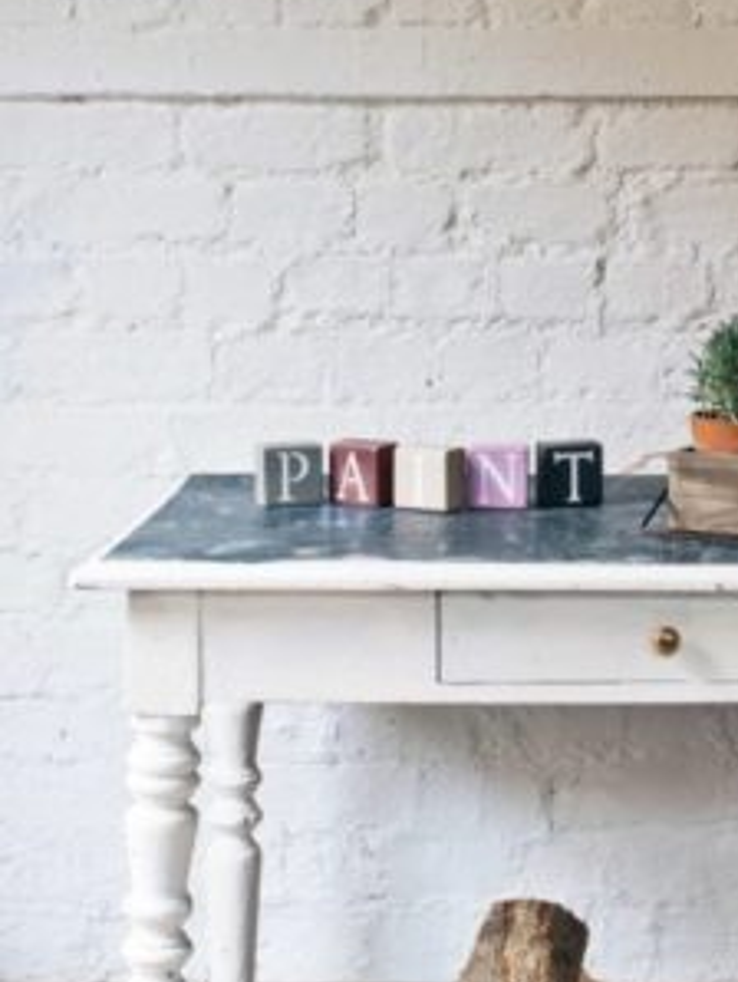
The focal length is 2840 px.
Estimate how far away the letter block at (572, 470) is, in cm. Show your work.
Opposite edges: (533, 475), (603, 475)
Real size: about 8.7 cm
Size in pixels = 603 - 533 = 70 px
Depth = focal length * real size / size in pixels = 2840 * 8.7 / 70 = 353.0 cm
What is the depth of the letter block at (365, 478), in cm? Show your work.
Opposite edges: (361, 439), (361, 508)
Real size: about 8.5 cm
Size in pixels = 508 - 439 = 69 px
Depth = focal length * real size / size in pixels = 2840 * 8.5 / 69 = 349.9 cm
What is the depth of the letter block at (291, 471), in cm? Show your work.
Opposite edges: (255, 474), (327, 474)
Real size: about 8.9 cm
Size in pixels = 327 - 255 = 72 px
Depth = focal length * real size / size in pixels = 2840 * 8.9 / 72 = 351.1 cm
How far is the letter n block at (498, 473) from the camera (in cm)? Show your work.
Opposite edges: (497, 443), (497, 511)
Real size: about 8.3 cm
Size in pixels = 511 - 443 = 68 px
Depth = focal length * real size / size in pixels = 2840 * 8.3 / 68 = 346.6 cm
